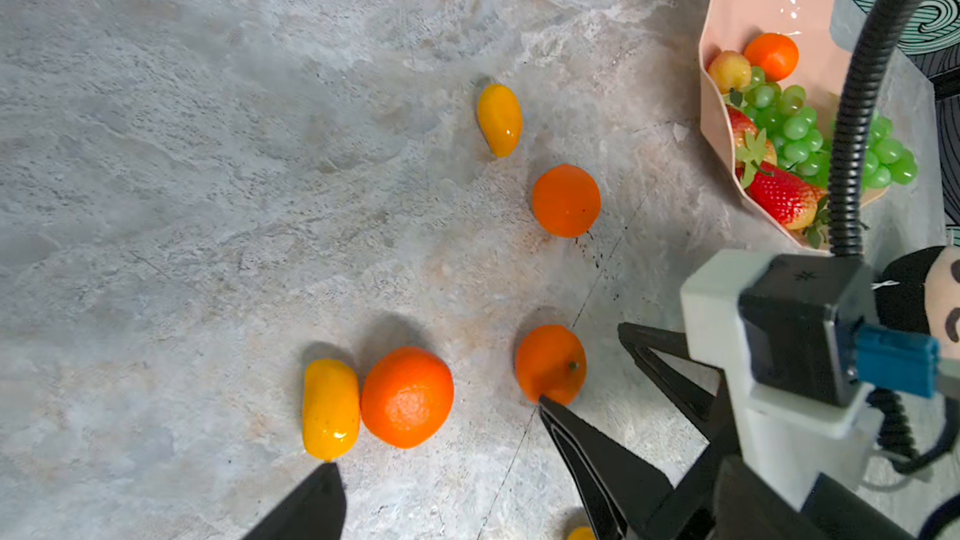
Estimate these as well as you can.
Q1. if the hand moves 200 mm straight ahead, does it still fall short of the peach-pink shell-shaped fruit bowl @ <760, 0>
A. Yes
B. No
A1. A

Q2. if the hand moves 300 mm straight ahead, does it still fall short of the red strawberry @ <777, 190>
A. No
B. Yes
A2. A

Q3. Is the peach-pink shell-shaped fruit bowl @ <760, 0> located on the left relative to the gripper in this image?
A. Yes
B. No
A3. B

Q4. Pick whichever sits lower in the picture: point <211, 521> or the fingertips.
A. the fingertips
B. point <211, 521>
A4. B

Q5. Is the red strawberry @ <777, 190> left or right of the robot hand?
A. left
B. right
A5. B

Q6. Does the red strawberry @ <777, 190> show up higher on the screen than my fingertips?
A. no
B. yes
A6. B

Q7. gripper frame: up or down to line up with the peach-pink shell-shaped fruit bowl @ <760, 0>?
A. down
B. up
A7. B

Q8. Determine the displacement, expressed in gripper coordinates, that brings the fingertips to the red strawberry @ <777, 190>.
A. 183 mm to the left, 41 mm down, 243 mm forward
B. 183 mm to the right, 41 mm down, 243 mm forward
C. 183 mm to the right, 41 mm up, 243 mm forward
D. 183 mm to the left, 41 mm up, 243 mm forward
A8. B

